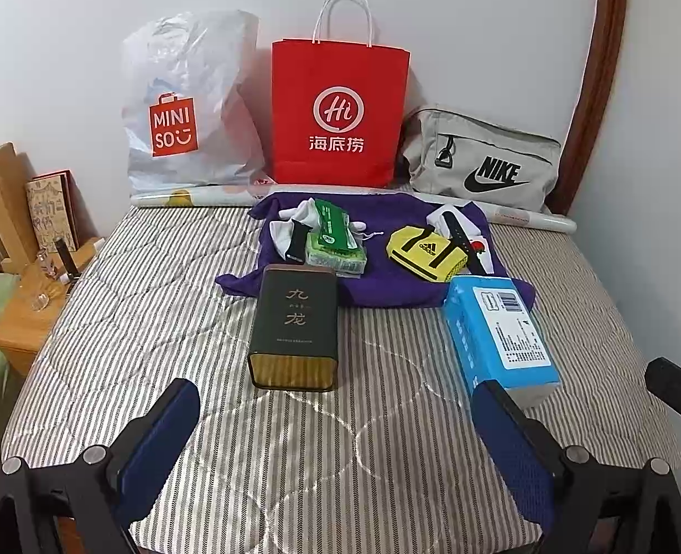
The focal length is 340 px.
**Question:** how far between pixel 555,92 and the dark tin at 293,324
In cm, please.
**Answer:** 80.0 centimeters

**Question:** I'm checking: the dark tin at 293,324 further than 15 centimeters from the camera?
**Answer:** Yes

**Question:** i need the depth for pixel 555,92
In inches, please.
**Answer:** 23.8 inches

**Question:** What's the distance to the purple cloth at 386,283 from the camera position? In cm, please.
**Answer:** 40.0 centimeters

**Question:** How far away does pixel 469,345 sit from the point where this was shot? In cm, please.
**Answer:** 33.7 centimeters

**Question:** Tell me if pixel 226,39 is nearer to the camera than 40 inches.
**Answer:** Yes

